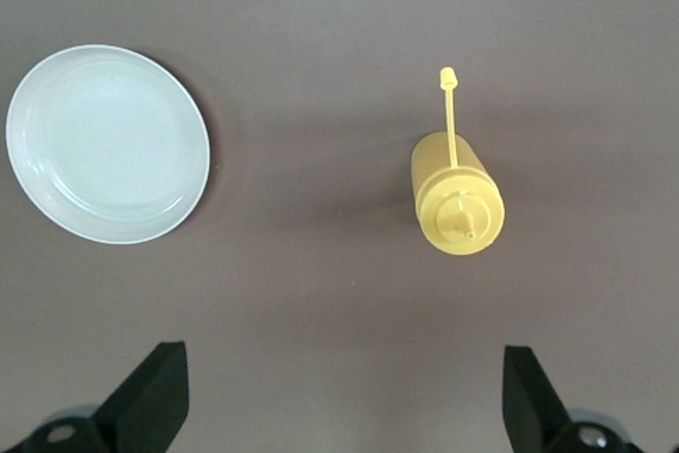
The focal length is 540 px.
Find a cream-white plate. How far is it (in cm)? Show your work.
Position in the image: (108, 138)
Opposite edges: (32, 68), (183, 219)
Size in the image = √((183 - 32)² + (219 - 68)²) = 214 px
True size ≈ 20.0 cm
Depth = focal length × true size / size in the image = 540 × 20.0 / 214 = 50.5 cm
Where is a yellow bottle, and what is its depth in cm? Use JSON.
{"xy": [460, 212], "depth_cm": 37.9}
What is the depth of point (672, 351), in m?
0.60
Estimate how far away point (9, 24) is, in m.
0.52
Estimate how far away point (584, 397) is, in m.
0.61
